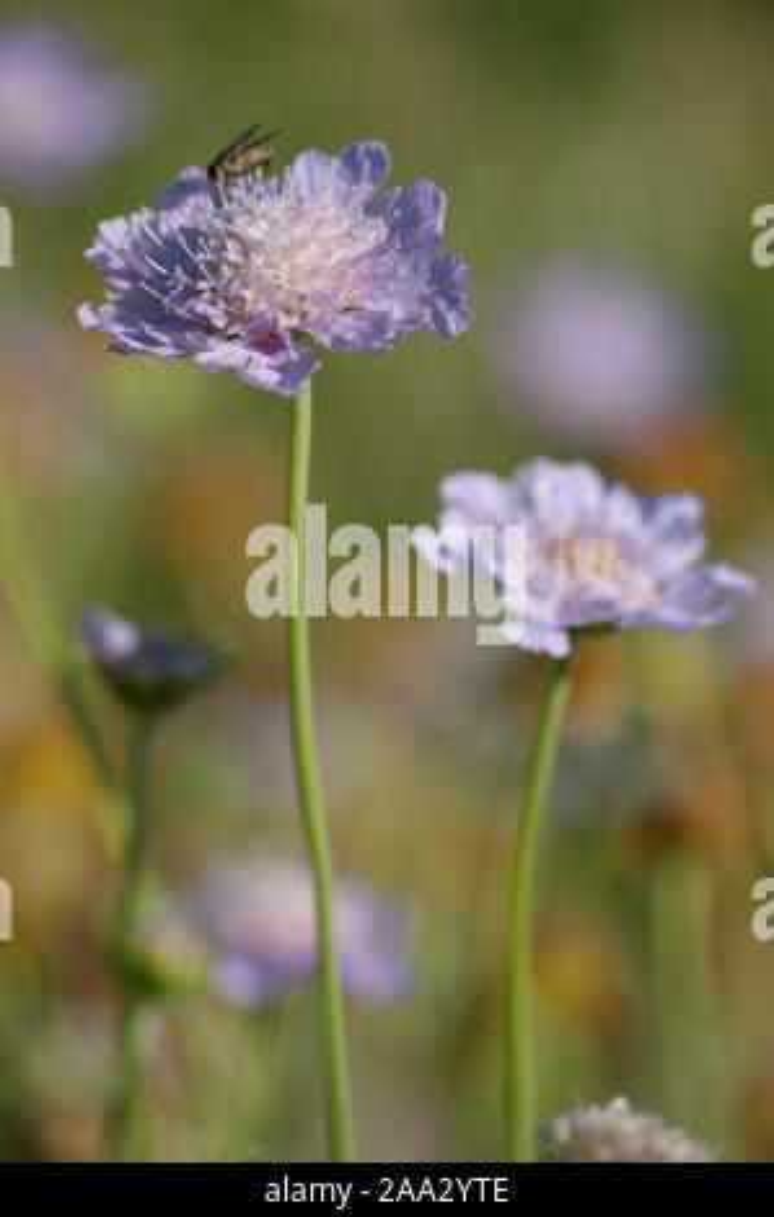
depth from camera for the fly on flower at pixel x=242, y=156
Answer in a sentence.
The depth is 0.301 metres.
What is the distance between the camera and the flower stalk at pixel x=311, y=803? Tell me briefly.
Somewhere near 0.273 metres.
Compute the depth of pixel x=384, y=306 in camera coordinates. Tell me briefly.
Roughly 0.281 metres from the viewpoint.
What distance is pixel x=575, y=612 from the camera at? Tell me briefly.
Close to 0.299 metres.
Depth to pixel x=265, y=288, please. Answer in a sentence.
The camera is 0.283 metres from pixel x=265, y=288.
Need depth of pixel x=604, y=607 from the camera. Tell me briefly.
About 0.298 metres from the camera.
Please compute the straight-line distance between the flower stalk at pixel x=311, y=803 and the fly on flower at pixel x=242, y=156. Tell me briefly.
Best guess: 0.070 metres.
